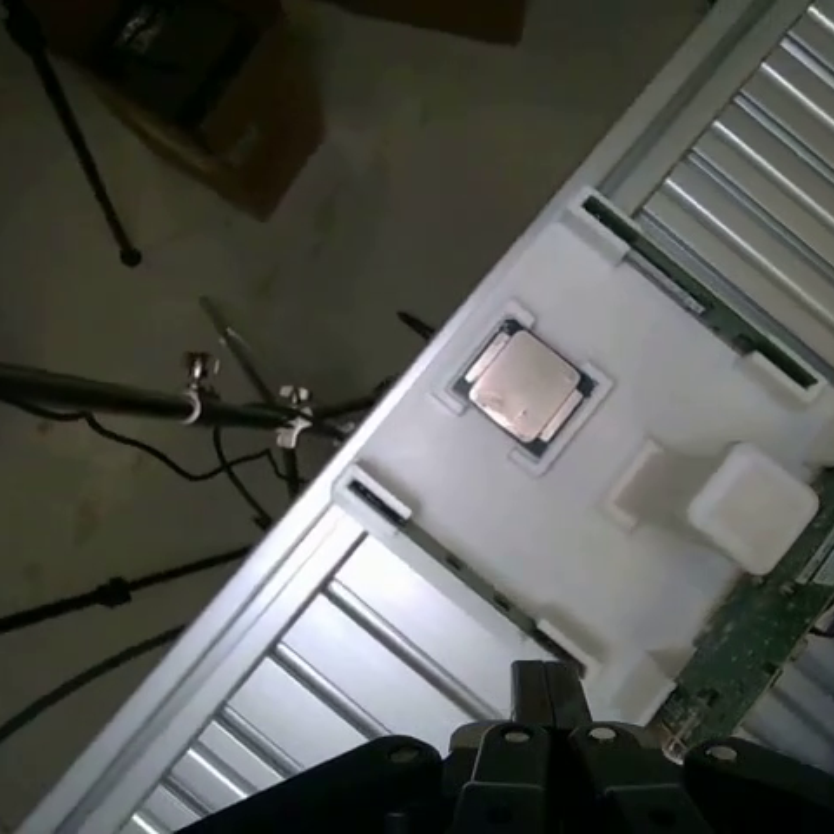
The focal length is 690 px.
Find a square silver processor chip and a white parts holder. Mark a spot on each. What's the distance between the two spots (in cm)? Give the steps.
Square silver processor chip: at (523, 386), depth ≈ 31.7 cm
White parts holder: at (732, 499), depth ≈ 18.7 cm
Gap in the image plane ≈ 6.4 cm
Depth gap = 31.7 - 18.7 = 13.0 cm
Straight-line distance = sqrt(gap in the image plane^2 + depth gap^2) = sqrt(6.4^2 + 13.0^2) = 14.5 cm
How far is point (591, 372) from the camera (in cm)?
32.1
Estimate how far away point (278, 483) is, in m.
1.168
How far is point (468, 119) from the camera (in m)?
1.217
